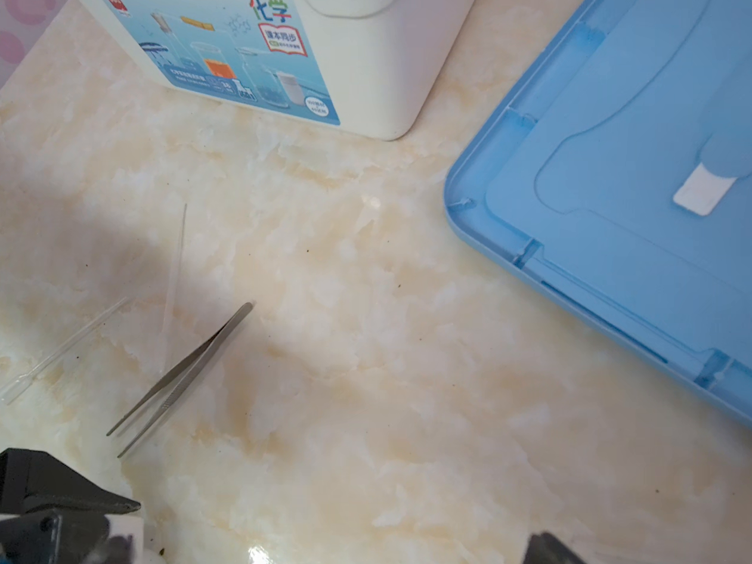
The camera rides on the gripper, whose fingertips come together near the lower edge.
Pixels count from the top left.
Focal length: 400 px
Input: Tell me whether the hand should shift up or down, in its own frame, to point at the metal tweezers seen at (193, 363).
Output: down
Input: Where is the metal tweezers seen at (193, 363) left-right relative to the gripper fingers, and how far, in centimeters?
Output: left by 9.6 centimetres
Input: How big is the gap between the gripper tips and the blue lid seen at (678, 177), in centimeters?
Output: 27.9 centimetres
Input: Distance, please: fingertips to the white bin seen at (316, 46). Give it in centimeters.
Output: 25.1 centimetres
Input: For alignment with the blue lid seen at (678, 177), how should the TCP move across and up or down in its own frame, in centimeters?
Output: right by 20.5 centimetres, up by 5.7 centimetres
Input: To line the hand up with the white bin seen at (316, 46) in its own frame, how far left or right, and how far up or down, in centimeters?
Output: left by 0.3 centimetres, up by 12.1 centimetres
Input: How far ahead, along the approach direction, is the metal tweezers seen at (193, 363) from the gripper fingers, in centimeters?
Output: 19.5 centimetres
